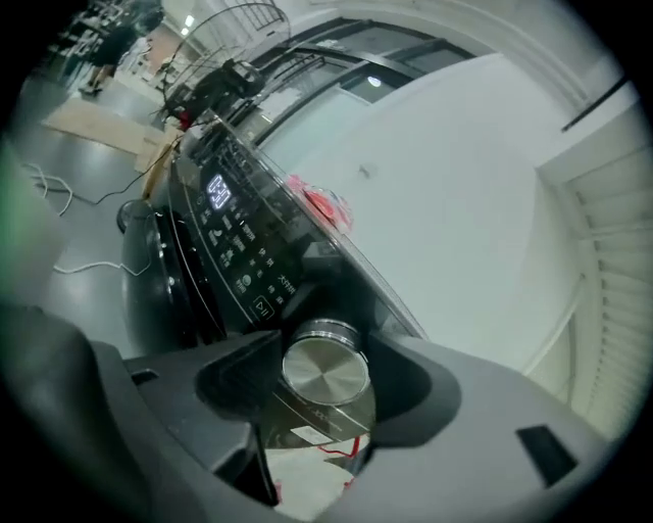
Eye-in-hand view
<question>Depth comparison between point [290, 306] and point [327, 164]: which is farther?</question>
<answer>Point [327, 164]</answer>
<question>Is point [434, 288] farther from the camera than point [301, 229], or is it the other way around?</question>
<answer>Point [434, 288]</answer>
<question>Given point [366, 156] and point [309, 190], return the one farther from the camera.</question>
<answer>Point [366, 156]</answer>
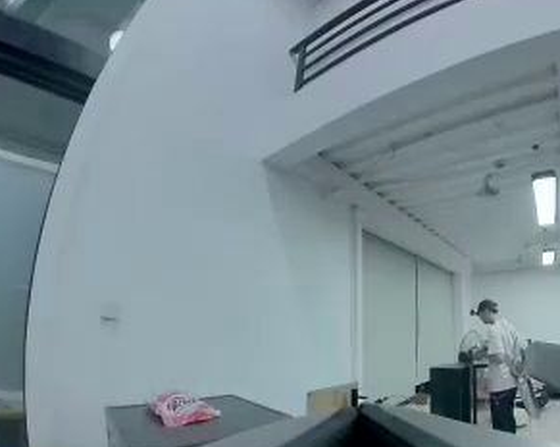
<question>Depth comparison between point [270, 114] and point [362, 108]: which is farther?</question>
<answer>Point [270, 114]</answer>
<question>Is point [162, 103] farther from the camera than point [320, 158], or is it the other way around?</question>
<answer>Point [320, 158]</answer>
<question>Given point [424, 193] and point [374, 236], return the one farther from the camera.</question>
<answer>Point [374, 236]</answer>
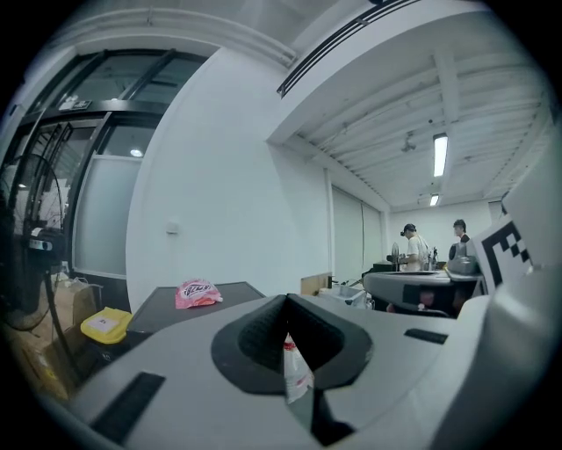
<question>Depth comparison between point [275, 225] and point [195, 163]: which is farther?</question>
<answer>Point [275, 225]</answer>
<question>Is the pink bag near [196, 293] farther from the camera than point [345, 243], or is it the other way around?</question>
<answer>Point [345, 243]</answer>
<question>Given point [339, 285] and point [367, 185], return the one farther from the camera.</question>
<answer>Point [367, 185]</answer>
